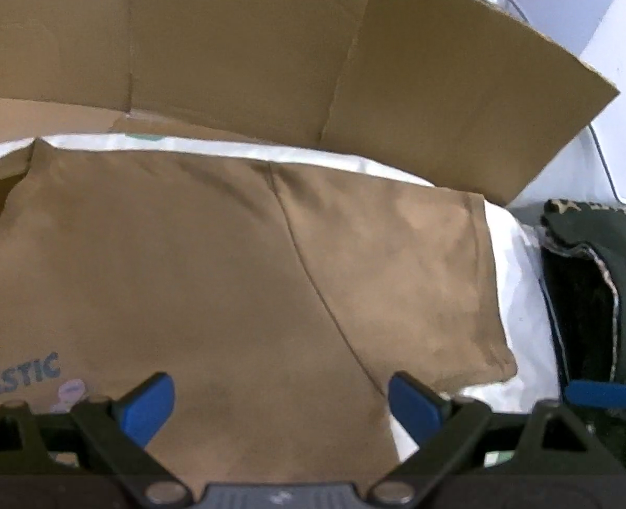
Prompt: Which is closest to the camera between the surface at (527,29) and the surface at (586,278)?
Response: The surface at (527,29).

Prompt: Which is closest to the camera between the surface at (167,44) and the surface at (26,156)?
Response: The surface at (26,156).

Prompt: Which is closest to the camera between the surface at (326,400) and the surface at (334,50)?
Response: The surface at (326,400).

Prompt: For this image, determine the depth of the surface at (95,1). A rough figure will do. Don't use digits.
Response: Two hundred seventy-four millimetres.

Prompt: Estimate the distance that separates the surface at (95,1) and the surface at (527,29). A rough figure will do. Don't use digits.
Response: Three hundred seventy-nine millimetres.

